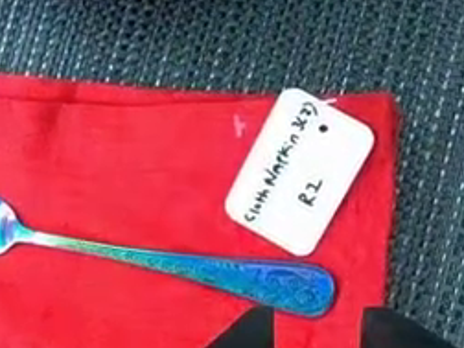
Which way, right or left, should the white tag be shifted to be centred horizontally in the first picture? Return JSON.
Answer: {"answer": "left"}
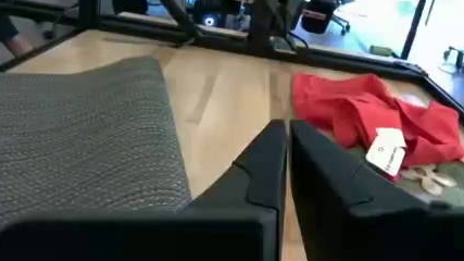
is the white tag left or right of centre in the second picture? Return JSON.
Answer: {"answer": "right"}
